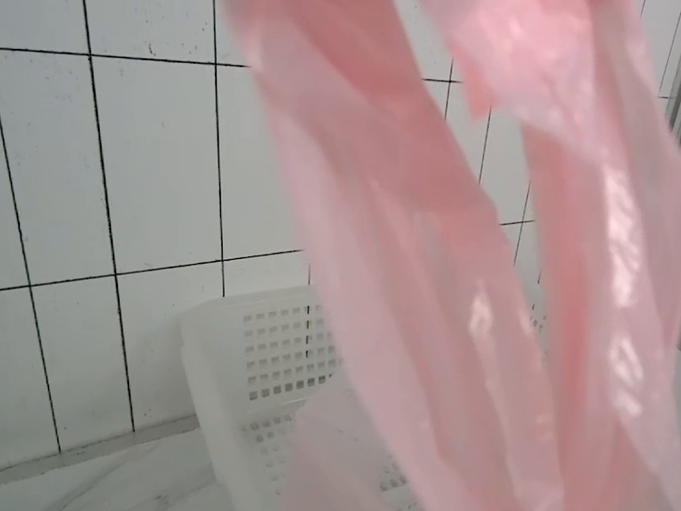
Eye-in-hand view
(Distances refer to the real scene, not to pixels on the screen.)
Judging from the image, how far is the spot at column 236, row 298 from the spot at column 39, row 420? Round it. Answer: ~17 centimetres
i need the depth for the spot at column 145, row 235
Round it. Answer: ~55 centimetres
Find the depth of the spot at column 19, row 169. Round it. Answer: ~50 centimetres
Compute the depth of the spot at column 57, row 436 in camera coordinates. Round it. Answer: ~59 centimetres
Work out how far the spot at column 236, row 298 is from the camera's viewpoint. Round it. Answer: ~58 centimetres
